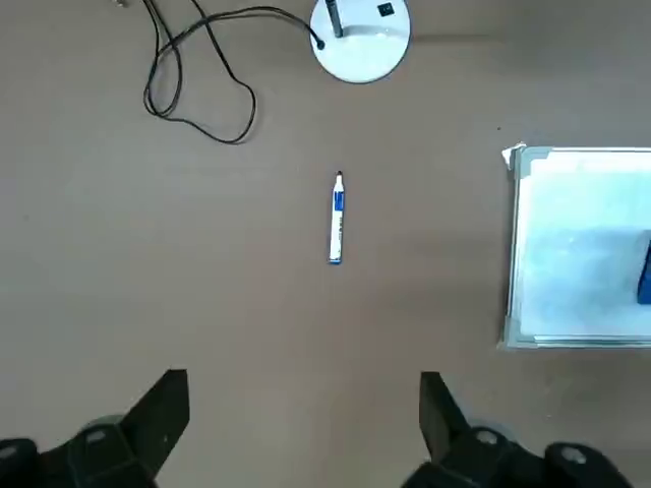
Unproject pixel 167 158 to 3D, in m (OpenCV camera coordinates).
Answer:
(-0.237, -0.136, 0.583)

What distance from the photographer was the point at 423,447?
62.7cm

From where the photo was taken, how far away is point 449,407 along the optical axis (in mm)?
112

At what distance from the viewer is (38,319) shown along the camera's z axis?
619 millimetres

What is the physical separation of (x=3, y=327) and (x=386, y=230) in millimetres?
622

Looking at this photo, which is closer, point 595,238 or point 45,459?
point 45,459

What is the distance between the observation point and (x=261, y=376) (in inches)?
24.41

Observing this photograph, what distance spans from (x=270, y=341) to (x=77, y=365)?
1.030 feet

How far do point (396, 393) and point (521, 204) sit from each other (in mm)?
342

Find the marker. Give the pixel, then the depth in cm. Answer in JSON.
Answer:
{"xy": [335, 220], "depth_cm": 58.2}

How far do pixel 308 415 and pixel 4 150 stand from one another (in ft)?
2.017

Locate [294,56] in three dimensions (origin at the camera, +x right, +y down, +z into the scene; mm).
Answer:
(-47, -276, 560)

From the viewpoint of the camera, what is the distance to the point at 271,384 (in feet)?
2.038

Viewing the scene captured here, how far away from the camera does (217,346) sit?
0.616m

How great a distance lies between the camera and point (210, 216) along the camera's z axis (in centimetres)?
59.2

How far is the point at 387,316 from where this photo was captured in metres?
0.603

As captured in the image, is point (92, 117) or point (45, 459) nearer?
point (45, 459)
